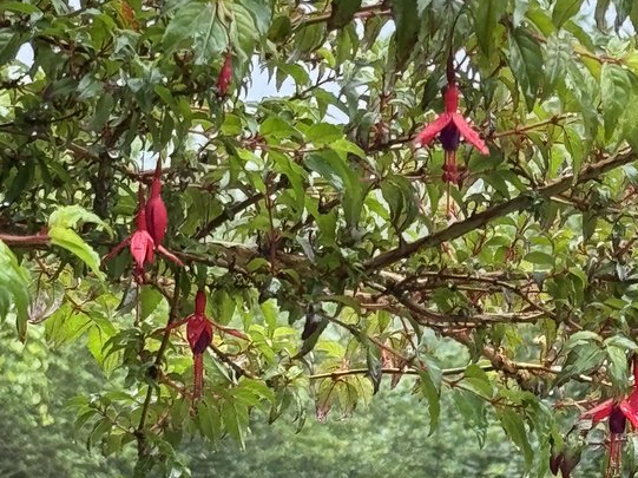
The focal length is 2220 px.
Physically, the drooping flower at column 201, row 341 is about 2.3 in in length.
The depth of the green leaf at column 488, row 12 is 36.8 in.
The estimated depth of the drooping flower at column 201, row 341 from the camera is 41.9 in.
